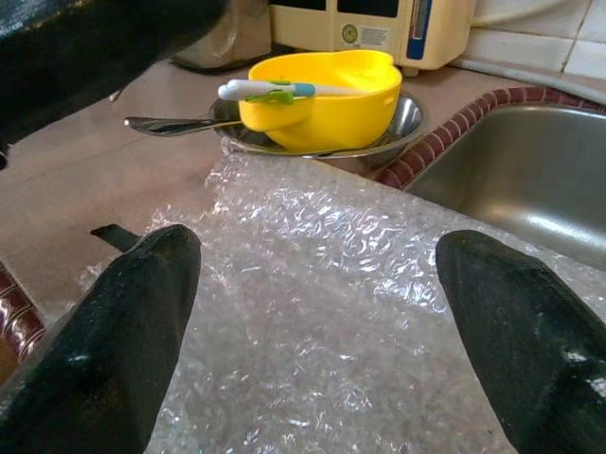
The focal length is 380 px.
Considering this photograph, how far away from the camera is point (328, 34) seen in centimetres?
43.6

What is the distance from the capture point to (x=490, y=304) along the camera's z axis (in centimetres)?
7.6

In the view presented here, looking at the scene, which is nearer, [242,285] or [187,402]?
[187,402]

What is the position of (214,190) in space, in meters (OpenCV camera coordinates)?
(-0.046, -0.016, 0.198)

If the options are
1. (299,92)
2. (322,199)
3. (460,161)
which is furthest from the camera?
(460,161)

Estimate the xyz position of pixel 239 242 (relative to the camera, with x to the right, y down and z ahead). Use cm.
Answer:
(-2.8, 0.9, 16.8)

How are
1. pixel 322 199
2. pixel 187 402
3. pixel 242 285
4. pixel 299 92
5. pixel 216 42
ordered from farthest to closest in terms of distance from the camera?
pixel 216 42 → pixel 299 92 → pixel 322 199 → pixel 242 285 → pixel 187 402

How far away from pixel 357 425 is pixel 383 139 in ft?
0.673

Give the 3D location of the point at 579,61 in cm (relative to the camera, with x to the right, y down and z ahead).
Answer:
(31.6, -18.5, 43.7)

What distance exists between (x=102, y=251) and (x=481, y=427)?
196 mm

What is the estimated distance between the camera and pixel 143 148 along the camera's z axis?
0.310 m

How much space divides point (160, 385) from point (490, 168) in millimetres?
433

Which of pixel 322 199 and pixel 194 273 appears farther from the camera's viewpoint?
pixel 322 199

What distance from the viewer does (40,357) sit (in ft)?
0.183

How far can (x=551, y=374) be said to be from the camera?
0.060m

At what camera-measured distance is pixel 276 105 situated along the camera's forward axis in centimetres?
22.3

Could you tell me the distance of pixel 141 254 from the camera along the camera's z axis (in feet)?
0.257

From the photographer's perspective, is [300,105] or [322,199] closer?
[322,199]

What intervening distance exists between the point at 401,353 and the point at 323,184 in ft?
0.282

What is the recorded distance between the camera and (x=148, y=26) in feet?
0.337

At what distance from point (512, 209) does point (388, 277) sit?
1.243 feet

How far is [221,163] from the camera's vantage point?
0.686 feet

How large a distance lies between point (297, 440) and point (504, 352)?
6.5 centimetres
